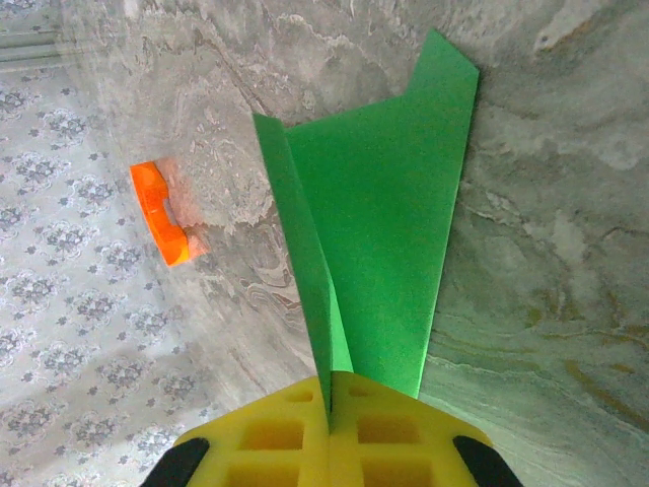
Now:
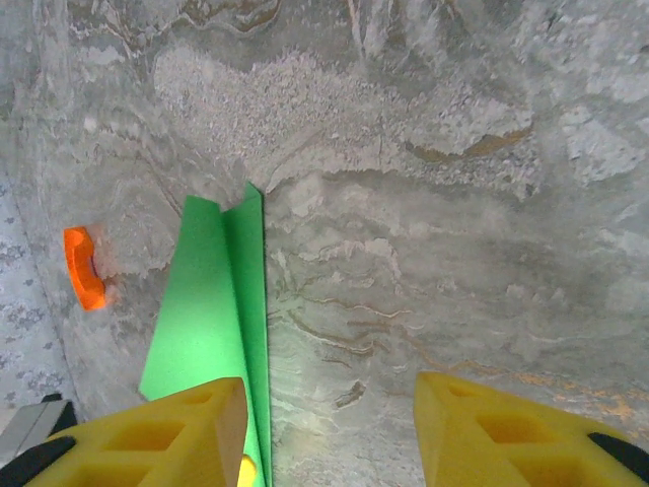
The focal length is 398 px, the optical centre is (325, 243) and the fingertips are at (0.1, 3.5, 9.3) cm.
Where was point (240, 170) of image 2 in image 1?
[433, 4]
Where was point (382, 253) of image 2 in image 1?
out of view
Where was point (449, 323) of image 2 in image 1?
out of view
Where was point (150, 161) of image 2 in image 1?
[217, 43]
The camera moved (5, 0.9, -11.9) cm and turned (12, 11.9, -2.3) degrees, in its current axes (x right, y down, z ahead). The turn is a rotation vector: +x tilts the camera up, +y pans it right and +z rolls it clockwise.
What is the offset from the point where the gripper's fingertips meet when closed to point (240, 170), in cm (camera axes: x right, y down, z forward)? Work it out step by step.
Match in image 1: (433, 4)
Lens distortion: small
Without the rotation = (433, 4) rotated by (-12, -11.9, 2.3) degrees = (349, 114)
Shift in x = 349 − 240 = 109 px
Pixels from centre = 349 − 325 = 24 px
Depth = (focal length × move right − pixels from centre × move ahead) / shift = (398 × 5 − 24 × (-11.9)) / 109 = (1990 − (-285.6)) / 109 = 2275.6 / 109 = 20.9 cm
Right of the camera = (x − centre x) × depth / focal length = (240 − 325) × 20.9 / 398 = -4.5 cm
Down from the camera = (y − centre y) × depth / focal length = (170 − 243) × 20.9 / 398 = -3.8 cm
Offset = (right, down, depth) − fingertips = (-4.5, -3.8, 20.9) − (0.1, 3.5, 9.3) = (-4.6, -7.3, 11.6) cm
If I closed now, would that point be between the fingertips? no
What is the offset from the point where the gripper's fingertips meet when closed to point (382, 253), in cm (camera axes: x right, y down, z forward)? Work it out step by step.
Match in image 1: out of view, so can't triangulate
Depth by eye ≈ 15.1 cm
Right of the camera = (x − centre x) × depth / focal length = (382 − 325) × 15.1 / 398 = 2.2 cm
Down from the camera = (y − centre y) × depth / focal length = (253 − 243) × 15.1 / 398 = 0.4 cm
Offset = (right, down, depth) − fingertips = (2.2, 0.4, 15.1) − (0.1, 3.5, 9.3) = (2.1, -3.1, 5.8) cm
If I closed now, would that point be between the fingertips? no
